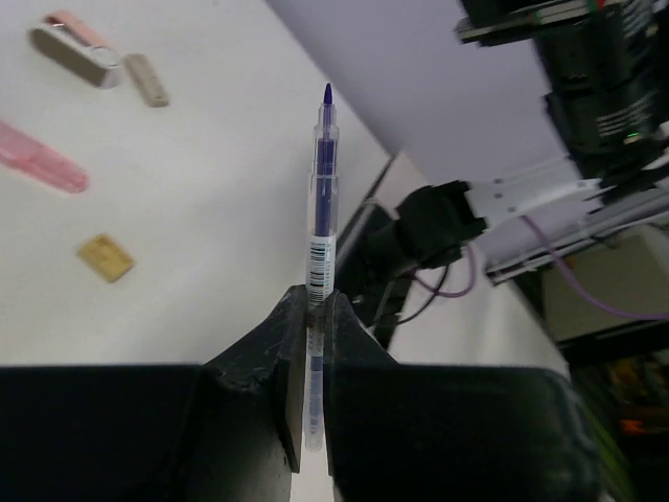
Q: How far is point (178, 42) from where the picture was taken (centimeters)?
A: The camera is 46.7 cm from point (178, 42).
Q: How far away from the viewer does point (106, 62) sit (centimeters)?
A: Somewhere near 35.2 cm.
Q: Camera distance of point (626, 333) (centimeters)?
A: Maybe 307.6 cm.
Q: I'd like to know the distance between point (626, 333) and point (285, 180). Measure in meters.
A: 3.505 m
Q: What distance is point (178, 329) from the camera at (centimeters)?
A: Looks like 32.6 cm.
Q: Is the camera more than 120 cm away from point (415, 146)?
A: No
